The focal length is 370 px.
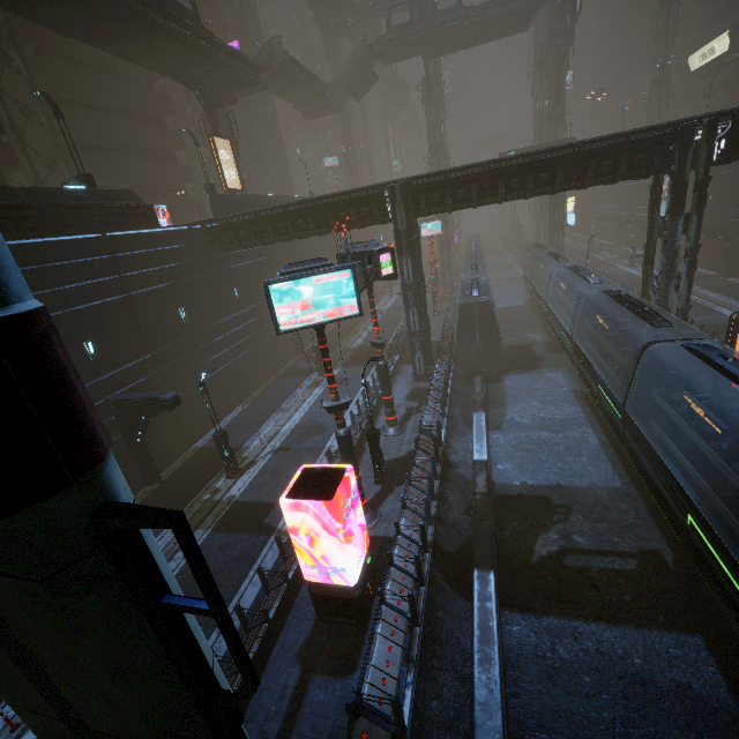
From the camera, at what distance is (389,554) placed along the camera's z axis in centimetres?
1095

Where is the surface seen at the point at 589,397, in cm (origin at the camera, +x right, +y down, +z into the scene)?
(1275, 164, 2142)

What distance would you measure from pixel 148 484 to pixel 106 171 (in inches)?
1008

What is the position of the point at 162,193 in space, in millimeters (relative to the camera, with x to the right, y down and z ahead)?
(-20071, -17052, 35781)

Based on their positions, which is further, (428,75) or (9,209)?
(428,75)

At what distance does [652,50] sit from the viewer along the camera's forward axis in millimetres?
70875

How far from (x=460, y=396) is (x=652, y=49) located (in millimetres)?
92725

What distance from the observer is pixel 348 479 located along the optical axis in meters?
13.3

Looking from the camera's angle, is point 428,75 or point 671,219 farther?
point 428,75

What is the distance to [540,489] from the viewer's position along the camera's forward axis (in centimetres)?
1551

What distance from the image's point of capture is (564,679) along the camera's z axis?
9383 millimetres

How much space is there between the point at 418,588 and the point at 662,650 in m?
6.35

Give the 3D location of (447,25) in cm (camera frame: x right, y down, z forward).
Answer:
(905, -3989, 4291)

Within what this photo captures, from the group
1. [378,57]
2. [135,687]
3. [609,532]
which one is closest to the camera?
[135,687]

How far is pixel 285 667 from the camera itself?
31.9 ft

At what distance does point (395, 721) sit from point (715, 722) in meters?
7.14

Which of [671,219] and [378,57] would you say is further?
[378,57]

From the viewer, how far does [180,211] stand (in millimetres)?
36062

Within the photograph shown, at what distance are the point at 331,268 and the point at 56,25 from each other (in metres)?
25.1

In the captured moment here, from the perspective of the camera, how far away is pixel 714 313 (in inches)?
1067

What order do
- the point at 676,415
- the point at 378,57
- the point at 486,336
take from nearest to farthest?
the point at 676,415
the point at 486,336
the point at 378,57

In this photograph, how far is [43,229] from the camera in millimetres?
15352

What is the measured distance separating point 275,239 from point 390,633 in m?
21.1
